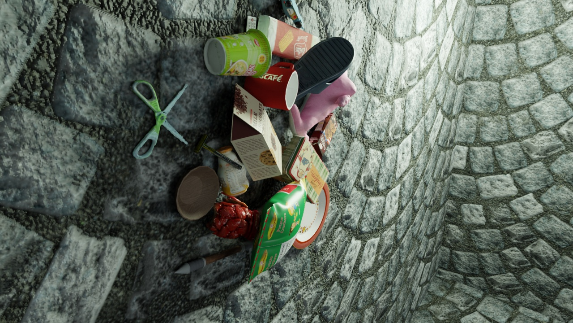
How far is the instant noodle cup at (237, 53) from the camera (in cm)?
82.0
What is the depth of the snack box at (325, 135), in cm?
120.3
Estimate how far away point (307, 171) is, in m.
1.100
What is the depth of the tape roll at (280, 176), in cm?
110.7
